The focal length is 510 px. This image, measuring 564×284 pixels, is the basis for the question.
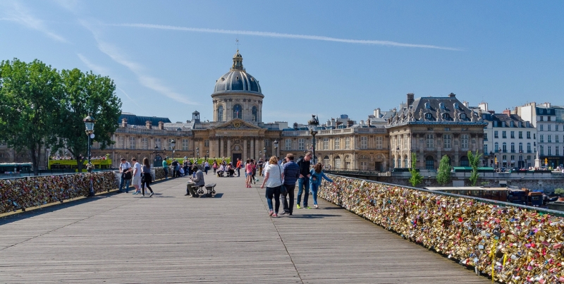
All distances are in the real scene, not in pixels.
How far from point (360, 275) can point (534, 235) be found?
251 cm

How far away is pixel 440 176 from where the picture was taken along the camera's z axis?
222ft

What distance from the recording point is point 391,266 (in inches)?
328

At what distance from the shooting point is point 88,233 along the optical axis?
1169 cm

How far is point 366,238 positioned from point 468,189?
4166cm

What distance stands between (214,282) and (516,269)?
414 cm

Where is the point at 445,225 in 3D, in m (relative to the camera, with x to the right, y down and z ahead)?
(2.94, 1.51, 9.13)

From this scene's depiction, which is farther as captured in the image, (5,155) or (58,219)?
(5,155)

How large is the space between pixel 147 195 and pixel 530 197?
40302 millimetres

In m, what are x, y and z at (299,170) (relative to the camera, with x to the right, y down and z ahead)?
(0.58, 0.93, 16.25)

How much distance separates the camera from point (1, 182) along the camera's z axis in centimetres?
1544

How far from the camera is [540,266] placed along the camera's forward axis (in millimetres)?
6297

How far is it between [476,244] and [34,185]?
585 inches

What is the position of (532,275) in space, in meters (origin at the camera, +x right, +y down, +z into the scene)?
(3.18, 1.70, 6.43)

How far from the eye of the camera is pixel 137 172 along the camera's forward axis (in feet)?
76.9

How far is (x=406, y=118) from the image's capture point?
7938 cm

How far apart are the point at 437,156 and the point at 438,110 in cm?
713

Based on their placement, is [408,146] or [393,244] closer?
[393,244]

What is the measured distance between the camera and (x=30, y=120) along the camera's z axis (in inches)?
2015

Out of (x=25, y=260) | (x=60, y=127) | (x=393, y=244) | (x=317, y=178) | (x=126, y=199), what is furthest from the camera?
(x=60, y=127)

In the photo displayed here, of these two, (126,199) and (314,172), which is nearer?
(314,172)

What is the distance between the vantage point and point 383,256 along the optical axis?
29.9 ft

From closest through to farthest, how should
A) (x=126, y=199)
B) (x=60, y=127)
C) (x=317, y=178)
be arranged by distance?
1. (x=317, y=178)
2. (x=126, y=199)
3. (x=60, y=127)
